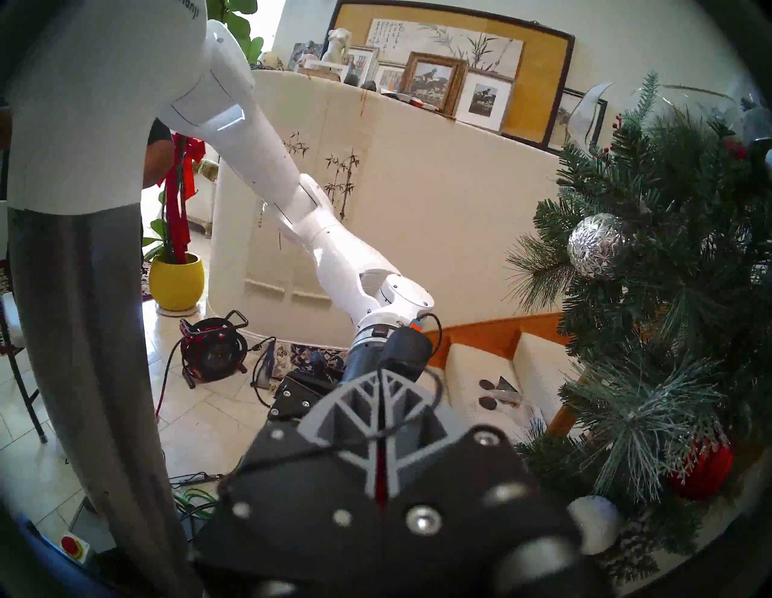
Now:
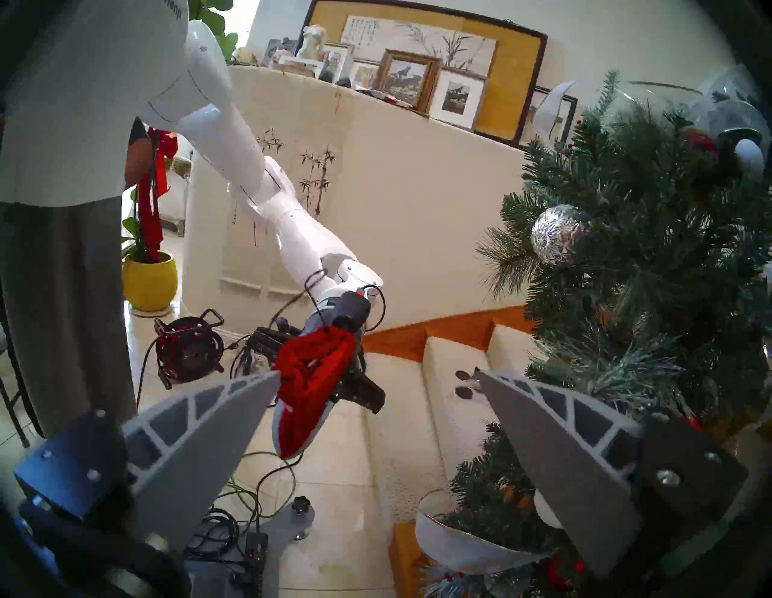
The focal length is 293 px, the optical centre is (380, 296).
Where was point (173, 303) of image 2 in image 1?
[199, 303]
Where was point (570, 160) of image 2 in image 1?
[608, 166]
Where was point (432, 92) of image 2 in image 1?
[459, 94]
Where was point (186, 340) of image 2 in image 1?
[211, 340]
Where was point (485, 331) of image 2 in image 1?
[510, 340]
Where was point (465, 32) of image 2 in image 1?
[490, 33]
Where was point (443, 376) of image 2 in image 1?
[466, 384]
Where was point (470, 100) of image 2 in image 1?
[498, 102]
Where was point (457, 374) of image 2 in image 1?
[481, 383]
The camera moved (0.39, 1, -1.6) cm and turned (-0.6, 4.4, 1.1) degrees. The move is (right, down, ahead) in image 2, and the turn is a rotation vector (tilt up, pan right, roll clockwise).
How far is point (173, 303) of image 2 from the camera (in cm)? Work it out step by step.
Match in image 1: (199, 303)
Lens distortion: too large to triangulate
Estimated depth ~ 190.1 cm
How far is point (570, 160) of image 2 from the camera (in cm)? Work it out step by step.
Match in image 1: (608, 166)
Lens distortion: too large to triangulate
Estimated depth ~ 30.3 cm
